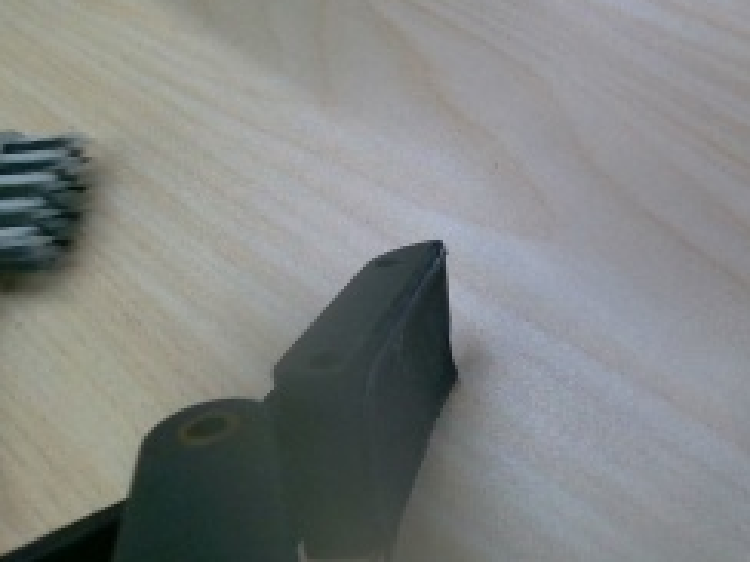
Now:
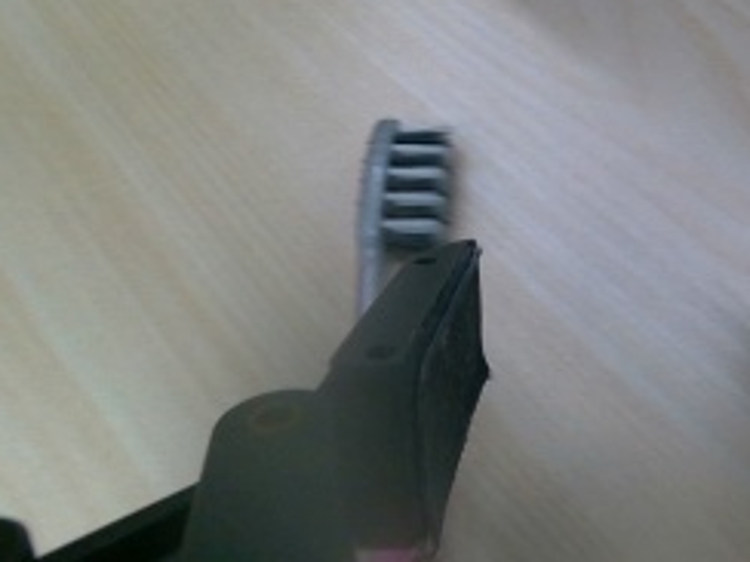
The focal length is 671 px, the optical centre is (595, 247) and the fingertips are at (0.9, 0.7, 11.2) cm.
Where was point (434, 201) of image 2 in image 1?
[35, 208]
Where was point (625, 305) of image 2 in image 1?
[279, 310]
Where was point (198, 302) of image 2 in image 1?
out of view
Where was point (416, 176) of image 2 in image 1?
[17, 183]
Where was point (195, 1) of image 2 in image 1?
out of view
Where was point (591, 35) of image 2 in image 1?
[278, 46]
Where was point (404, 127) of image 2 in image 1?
[23, 138]
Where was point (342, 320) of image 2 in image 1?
out of view
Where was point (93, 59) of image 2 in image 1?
out of view
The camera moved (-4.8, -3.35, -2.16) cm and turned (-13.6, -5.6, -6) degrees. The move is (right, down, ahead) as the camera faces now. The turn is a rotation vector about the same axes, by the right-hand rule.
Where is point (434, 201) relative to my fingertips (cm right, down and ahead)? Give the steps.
Same point in image 1: (35, 208)
Lens distortion: small
Without the rotation = (35, 208) rotated by (13.6, 5.6, 6) degrees = (128, -3)
Shift in x = 128 - 434 = -306 px
Pixels from centre = 128 - 595 = -467 px
Depth = (focal length · move right - pixels from centre · move ahead) / shift = (671 · (-4.8) - (-467) · (-2.16)) / (-306) = (-3220.8 - 1008.72) / (-306) = -4229.52 / (-306) = 13.8 cm
Right of the camera = (x - centre x) · depth / focal length = (434 - 595) · 13.8 / 671 = -3.3 cm
Down from the camera = (y - centre y) · depth / focal length = (201 - 247) · 13.8 / 671 = -0.9 cm
From the fingertips = (right, down, depth) - fingertips = (-3.3, -0.9, 13.8) - (0.9, 0.7, 11.2) = (-4.2, -1.6, 2.6) cm
Between the fingers? no
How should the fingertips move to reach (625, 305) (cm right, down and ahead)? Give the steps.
Same point in image 1: (279, 310)
Lens distortion: small
Without the rotation = (279, 310) rotated by (13.6, 5.6, 6) degrees = (356, 121)
Shift in x = 356 - 625 = -269 px
Pixels from centre = 356 - 595 = -239 px
Depth = (focal length · move right - pixels from centre · move ahead) / shift = (671 · (-4.8) - (-239) · (-2.16)) / (-269) = (-3220.8 - 516.24) / (-269) = -3737.04 / (-269) = 13.9 cm
Right of the camera = (x - centre x) · depth / focal length = (625 - 595) · 13.9 / 671 = 0.6 cm
Down from the camera = (y - centre y) · depth / focal length = (305 - 247) · 13.9 / 671 = 1.2 cm
From the fingertips = (right, down, depth) - fingertips = (0.6, 1.2, 13.9) - (0.9, 0.7, 11.2) = (-0.3, 0.5, 2.7) cm
Between the fingers? no
